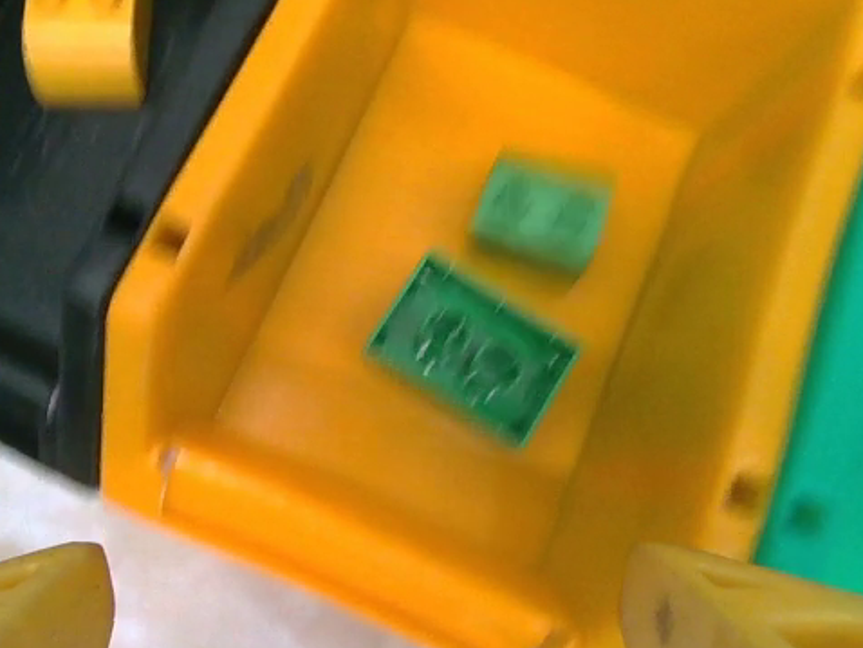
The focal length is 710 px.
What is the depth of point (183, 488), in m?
0.16
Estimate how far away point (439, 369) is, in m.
0.18
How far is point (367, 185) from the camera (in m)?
0.21
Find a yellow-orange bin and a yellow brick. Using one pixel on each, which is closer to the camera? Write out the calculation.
Yellow-orange bin: at (347, 529), depth ≈ 15.5 cm
Yellow brick: at (89, 2), depth ≈ 20.6 cm
Depths: 15.5 < 20.6
Answer: yellow-orange bin
